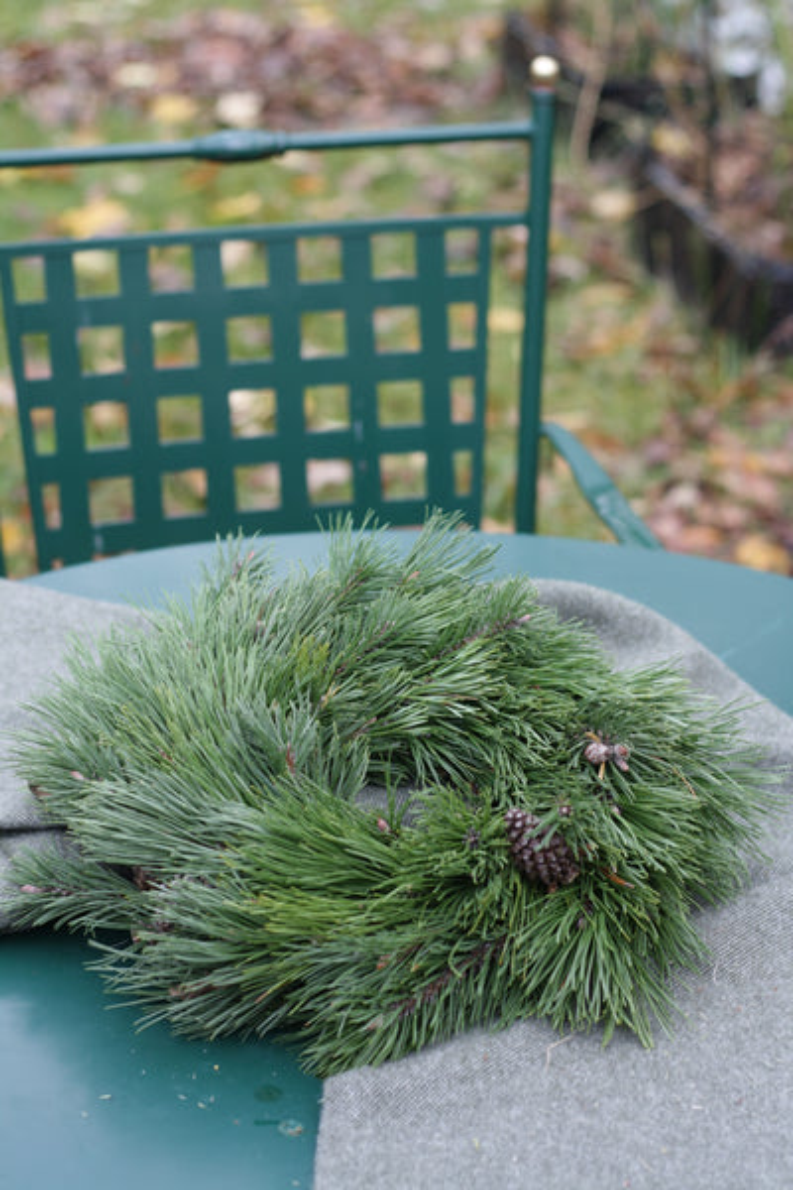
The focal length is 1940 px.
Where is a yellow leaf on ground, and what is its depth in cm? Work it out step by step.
Location: (94, 219)
Edge pixels: (56, 225), (127, 213)
Size in the image = √((127 - 56)² + (225 - 213)²) = 72 px
Actual size ≈ 10.9 cm
Distance = focal length · actual size / size in the image = 1940 · 10.9 / 72 = 293.7 cm
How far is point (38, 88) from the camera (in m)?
3.395
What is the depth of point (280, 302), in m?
1.652
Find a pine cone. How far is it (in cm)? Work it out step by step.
Location: (540, 851)
Edge pixels: (506, 812), (569, 883)
Size in the image = √((569 - 506)² + (883 - 812)²) = 95 px
Actual size ≈ 5.3 cm
Distance = focal length · actual size / size in the image = 1940 · 5.3 / 95 = 108.2 cm
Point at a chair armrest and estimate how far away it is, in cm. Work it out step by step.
Location: (599, 490)
Edge pixels: (546, 423), (647, 548)
Size in the image = √((647 - 546)² + (548 - 423)²) = 161 px
Actual size ≈ 13.4 cm
Distance = focal length · actual size / size in the image = 1940 · 13.4 / 161 = 161.5 cm
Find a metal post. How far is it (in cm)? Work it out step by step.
Location: (536, 290)
Edge pixels: (524, 532), (544, 56)
Size in the image = √((544 - 524)² + (532 - 56)²) = 476 px
Actual size ≈ 41.4 cm
Distance = focal length · actual size / size in the image = 1940 · 41.4 / 476 = 168.7 cm
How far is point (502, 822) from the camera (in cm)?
107.7
